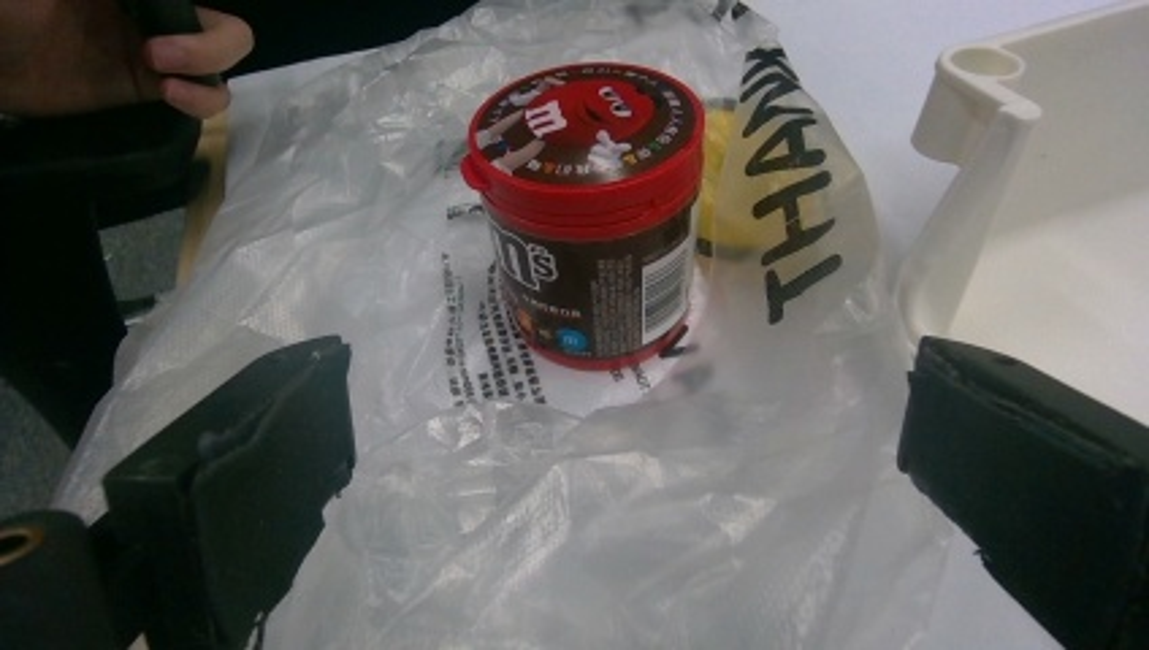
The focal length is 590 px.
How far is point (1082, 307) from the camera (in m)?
0.19
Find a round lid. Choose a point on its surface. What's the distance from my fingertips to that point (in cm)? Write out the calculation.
Where the fingertips would meet: pixel (619, 358), depth: about 11.2 cm
Round lid: pixel (583, 142), depth: about 14.7 cm
Ahead = object depth - fingertip depth = 14.7 - 11.2 = 3.5 cm
Right of the fingertips: about -0.6 cm
Down from the fingertips: about -5.2 cm
Straight-line distance = sqrt(ahead^2 + right^2 + down^2) = sqrt(3.5^2 + (-0.6)^2 + (-5.2)^2) = 6.3 cm
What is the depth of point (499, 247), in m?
0.17
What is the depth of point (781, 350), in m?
0.17
